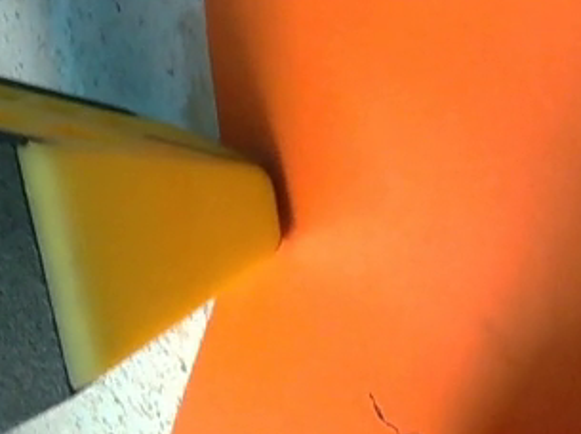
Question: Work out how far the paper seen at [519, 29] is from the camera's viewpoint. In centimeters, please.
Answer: 7.8 cm

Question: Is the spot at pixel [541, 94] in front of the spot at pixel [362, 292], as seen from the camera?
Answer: Yes

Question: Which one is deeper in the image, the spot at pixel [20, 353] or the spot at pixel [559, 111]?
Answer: The spot at pixel [20, 353]

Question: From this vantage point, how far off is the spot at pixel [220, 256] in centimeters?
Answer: 11.9 cm

